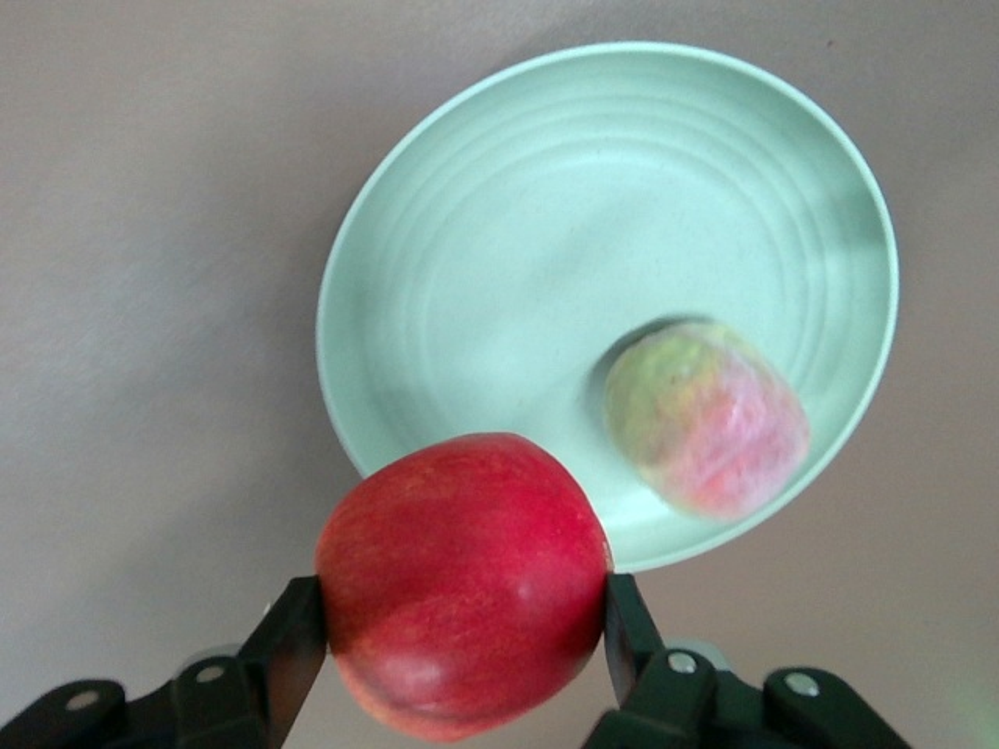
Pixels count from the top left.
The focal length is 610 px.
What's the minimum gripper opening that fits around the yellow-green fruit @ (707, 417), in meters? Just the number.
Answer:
0.081
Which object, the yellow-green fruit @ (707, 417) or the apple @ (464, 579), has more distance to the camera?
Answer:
yellow-green fruit
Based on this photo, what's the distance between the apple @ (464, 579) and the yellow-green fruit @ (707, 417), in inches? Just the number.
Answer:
5.0
